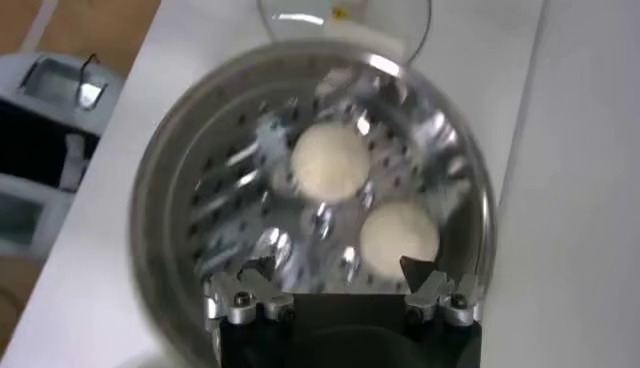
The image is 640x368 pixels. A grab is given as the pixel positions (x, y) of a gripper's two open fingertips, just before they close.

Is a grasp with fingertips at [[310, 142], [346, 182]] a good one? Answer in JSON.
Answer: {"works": false, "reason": "too_narrow"}

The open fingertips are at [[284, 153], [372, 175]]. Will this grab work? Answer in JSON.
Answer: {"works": true}

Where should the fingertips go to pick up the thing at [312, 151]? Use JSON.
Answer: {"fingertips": [[300, 126], [357, 199]]}

